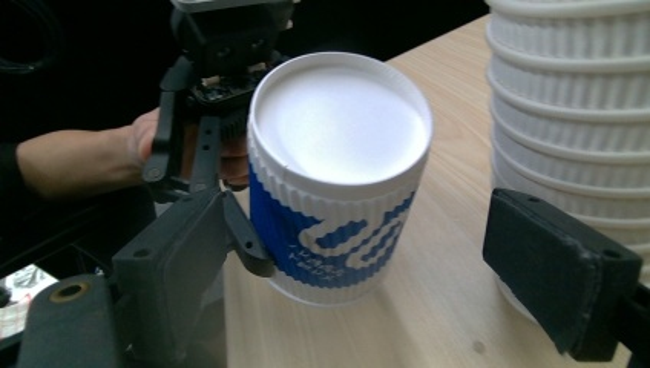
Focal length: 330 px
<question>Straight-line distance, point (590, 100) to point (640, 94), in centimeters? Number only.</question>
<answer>1.0</answer>
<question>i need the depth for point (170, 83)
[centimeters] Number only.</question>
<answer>17.7</answer>
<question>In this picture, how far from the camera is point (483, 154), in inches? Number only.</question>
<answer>11.5</answer>
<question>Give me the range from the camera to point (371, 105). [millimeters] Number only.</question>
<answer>110</answer>
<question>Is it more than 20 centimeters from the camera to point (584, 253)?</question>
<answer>no</answer>
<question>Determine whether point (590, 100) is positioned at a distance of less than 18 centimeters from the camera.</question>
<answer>yes</answer>
